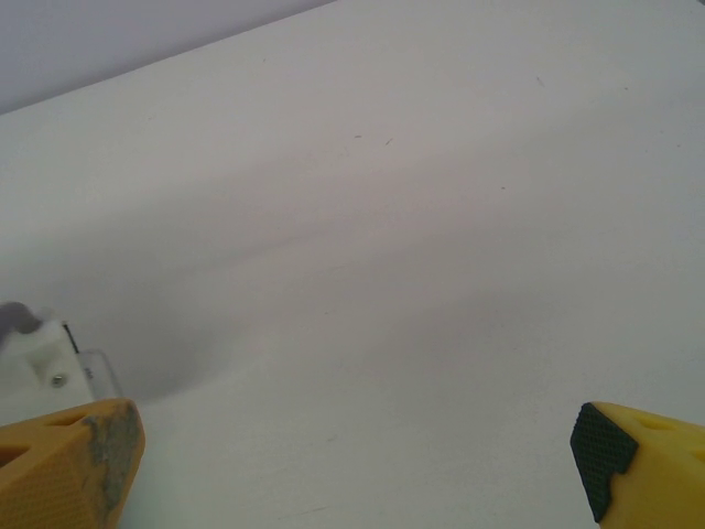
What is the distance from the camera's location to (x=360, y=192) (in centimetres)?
33.5

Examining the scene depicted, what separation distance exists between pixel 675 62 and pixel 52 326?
0.46 meters

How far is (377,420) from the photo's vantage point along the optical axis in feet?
0.80

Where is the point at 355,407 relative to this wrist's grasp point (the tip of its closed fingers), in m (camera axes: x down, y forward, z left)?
(0.048, 0.158, 0.001)

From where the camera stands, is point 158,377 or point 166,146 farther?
point 166,146

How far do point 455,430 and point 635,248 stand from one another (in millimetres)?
158

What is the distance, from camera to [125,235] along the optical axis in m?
0.37

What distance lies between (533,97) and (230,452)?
1.124ft

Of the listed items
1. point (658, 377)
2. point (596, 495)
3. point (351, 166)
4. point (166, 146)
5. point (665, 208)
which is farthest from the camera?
point (166, 146)

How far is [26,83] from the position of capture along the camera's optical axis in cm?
50.8

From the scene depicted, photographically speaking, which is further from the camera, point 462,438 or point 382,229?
point 382,229

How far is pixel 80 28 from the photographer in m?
0.47

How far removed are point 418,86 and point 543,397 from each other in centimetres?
28.1

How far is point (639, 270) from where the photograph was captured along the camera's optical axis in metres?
0.26

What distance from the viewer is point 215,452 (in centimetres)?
25.6

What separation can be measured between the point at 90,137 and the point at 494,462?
49.0 cm

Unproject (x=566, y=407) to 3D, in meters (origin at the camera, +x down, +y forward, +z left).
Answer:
(0.076, 0.227, -0.113)

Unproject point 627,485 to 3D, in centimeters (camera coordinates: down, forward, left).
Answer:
(4.0, 7.7, -4.9)

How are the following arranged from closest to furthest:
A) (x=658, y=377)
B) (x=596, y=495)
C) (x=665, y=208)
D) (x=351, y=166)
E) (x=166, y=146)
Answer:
(x=596, y=495) → (x=658, y=377) → (x=665, y=208) → (x=351, y=166) → (x=166, y=146)

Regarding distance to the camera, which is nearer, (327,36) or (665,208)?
(665,208)

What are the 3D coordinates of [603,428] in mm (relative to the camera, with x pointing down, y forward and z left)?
(32, 84, -49)

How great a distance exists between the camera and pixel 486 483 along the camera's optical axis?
21.8 centimetres

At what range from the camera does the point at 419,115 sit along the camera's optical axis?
365 mm

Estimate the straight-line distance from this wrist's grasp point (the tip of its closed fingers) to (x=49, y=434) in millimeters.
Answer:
58

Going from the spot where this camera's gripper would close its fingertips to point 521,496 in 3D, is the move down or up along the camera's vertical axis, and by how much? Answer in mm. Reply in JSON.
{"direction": "down", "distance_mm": 80}

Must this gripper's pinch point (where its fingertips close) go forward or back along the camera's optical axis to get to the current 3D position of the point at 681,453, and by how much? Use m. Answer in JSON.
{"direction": "back", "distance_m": 0.025}

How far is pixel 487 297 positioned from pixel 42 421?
0.24 meters
